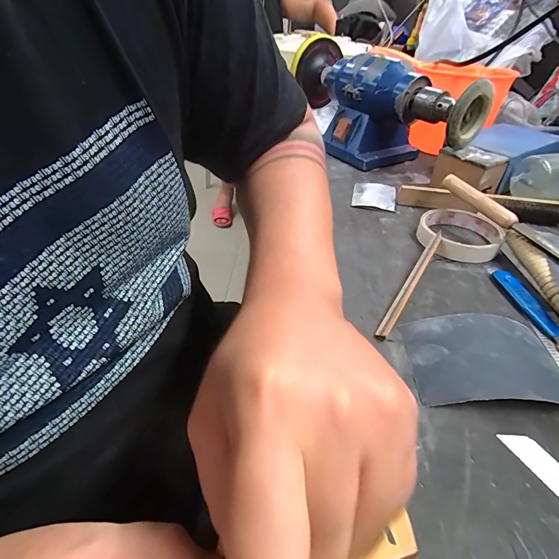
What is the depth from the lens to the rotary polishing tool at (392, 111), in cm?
54.0
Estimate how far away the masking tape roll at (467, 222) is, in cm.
36.9
